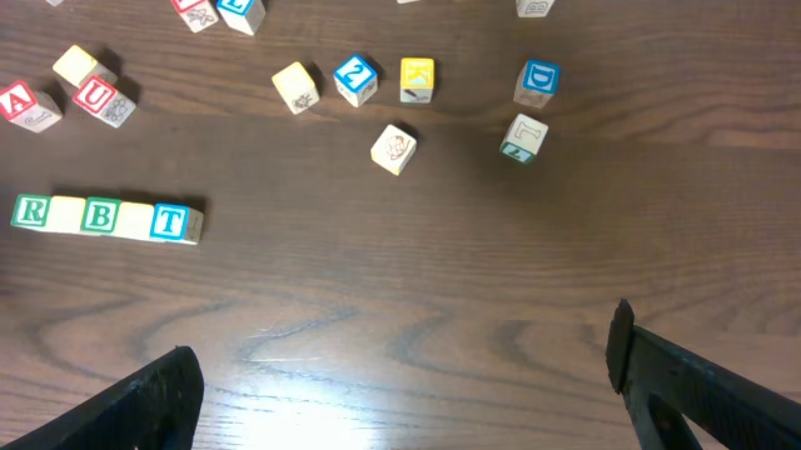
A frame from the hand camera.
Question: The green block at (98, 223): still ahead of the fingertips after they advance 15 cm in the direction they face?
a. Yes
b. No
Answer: a.

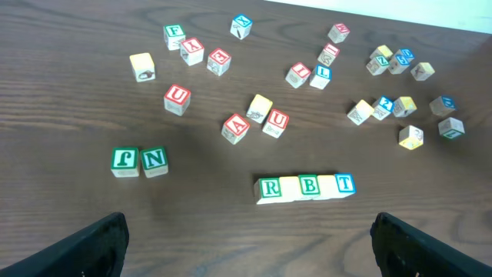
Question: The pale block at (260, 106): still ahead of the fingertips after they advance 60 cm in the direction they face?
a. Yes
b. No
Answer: b.

